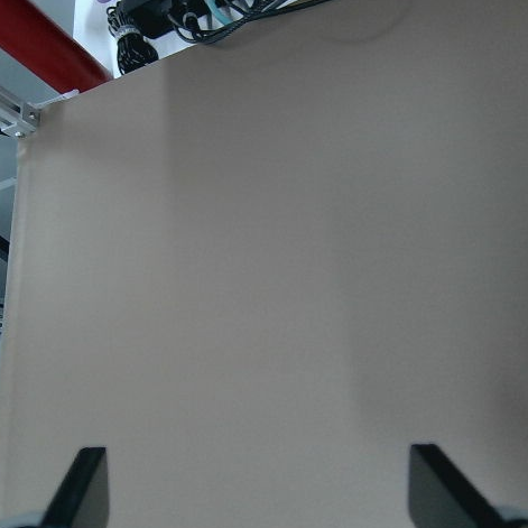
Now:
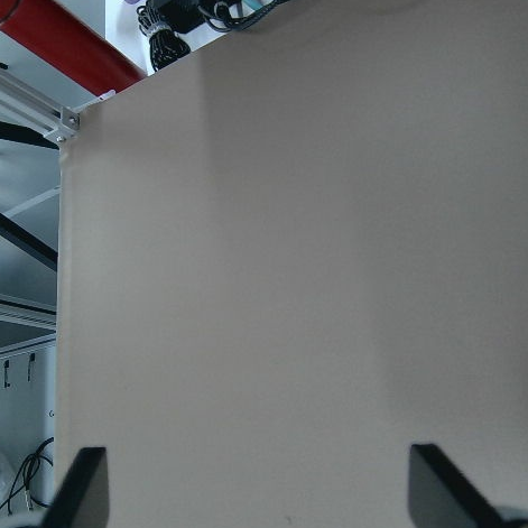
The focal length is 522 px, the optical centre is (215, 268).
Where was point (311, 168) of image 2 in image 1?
[265, 188]
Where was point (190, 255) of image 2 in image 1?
[142, 263]
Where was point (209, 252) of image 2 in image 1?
[161, 262]
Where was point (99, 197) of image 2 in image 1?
[55, 197]
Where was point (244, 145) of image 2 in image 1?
[204, 158]
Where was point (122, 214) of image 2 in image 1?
[78, 216]
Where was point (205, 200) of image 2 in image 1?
[161, 209]
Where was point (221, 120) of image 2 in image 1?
[182, 131]
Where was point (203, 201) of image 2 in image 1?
[159, 210]
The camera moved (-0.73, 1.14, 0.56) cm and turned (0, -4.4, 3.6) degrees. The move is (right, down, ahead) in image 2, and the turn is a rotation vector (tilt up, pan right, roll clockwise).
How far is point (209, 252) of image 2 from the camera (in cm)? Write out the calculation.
Same point in image 1: (161, 262)
Lens distortion: small
Without the rotation = (161, 262) rotated by (0, 4.4, -3.6) degrees = (201, 264)
Parallax in y = 264 - 252 = 12 px
Pixels from centre = 264 - 268 = -4 px
Depth = (focal length * move down - pixels from centre * move ahead) / parallax = (522 * 1.14 - (-4) * 0.56) / 12 = (595.08 - (-2.24)) / 12 = 597.32 / 12 = 49.8 cm
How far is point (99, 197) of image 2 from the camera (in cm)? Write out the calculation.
Same point in image 1: (55, 197)
Lens distortion: small
Without the rotation = (55, 197) rotated by (0, 4.4, -3.6) degrees = (94, 207)
Parallax in y = 207 - 197 = 10 px
Pixels from centre = 207 - 268 = -61 px
Depth = (focal length * move down - pixels from centre * move ahead) / parallax = (522 * 1.14 - (-61) * 0.56) / 10 = (595.08 - (-34.16)) / 10 = 629.24 / 10 = 62.9 cm
